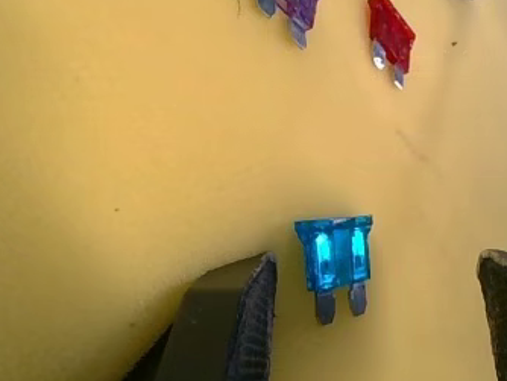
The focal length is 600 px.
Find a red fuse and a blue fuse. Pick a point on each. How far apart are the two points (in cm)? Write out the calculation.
Red fuse: pixel (390, 35), depth ≈ 15.1 cm
Blue fuse: pixel (333, 242), depth ≈ 10.0 cm
Offset across the image ≈ 5.3 cm
Depth offset = 15.1 − 10.0 = 5.1 cm
Straight-line distance = √(offset across the image² + depth offset²) = √(5.3² + 5.1²) = 7.4 cm
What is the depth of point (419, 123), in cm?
15.9
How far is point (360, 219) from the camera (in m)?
0.105
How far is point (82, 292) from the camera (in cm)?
6.9
